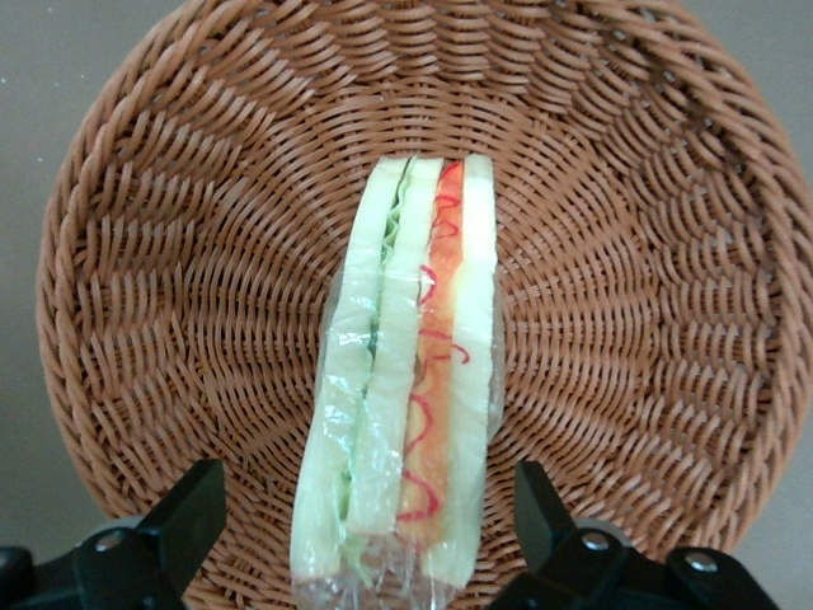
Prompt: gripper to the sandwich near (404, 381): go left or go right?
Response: My answer: right.

